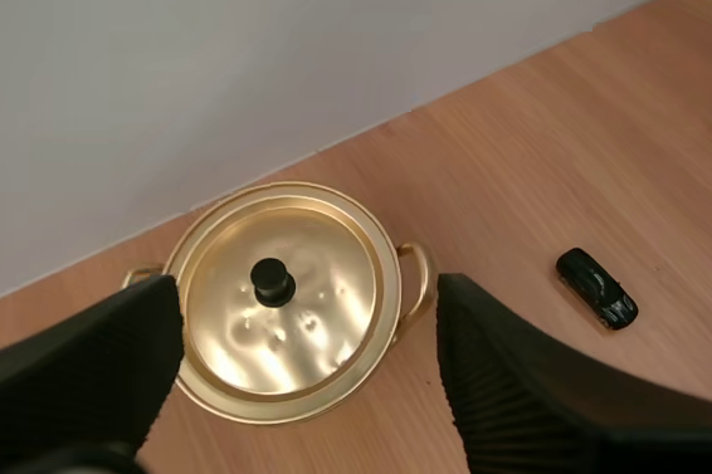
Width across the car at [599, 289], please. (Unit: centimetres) 2.9 cm
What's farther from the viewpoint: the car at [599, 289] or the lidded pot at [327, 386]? the car
